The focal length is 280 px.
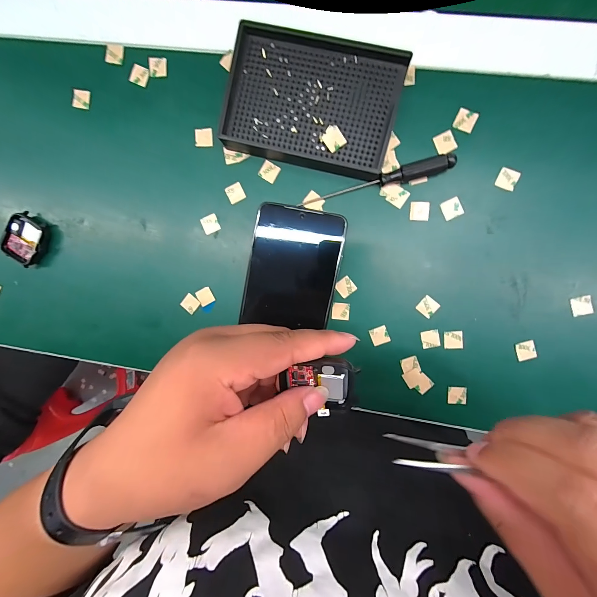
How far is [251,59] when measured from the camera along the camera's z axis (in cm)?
22.8

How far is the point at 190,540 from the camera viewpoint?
0.166m

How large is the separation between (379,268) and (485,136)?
0.442 feet

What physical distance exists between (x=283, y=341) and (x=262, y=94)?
21.0cm

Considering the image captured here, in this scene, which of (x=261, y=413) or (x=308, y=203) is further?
(x=308, y=203)

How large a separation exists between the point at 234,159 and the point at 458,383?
0.934ft

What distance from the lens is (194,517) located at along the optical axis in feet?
0.590

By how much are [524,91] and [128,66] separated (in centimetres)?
34.1

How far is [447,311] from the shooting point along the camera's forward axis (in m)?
0.251

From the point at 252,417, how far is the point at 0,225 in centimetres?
32.8

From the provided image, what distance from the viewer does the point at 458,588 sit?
15.8 cm

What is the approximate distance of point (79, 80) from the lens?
25.6 centimetres

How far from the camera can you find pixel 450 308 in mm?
251

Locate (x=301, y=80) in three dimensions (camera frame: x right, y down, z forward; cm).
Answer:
(0.2, -17.7, 22.7)

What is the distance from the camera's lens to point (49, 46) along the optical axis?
0.250 meters

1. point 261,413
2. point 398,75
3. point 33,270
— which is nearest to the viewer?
point 261,413

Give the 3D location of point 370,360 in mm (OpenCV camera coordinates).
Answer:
(66, 56, 261)

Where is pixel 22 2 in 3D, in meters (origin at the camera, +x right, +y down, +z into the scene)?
(-0.272, -0.291, 0.272)

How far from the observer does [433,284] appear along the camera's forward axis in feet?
0.818

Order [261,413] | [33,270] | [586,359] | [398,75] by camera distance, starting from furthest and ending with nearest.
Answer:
[33,270] → [586,359] → [398,75] → [261,413]

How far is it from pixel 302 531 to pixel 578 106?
38.0 centimetres

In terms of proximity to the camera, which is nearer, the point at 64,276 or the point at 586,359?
the point at 586,359

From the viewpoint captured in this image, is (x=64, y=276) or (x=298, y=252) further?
(x=64, y=276)
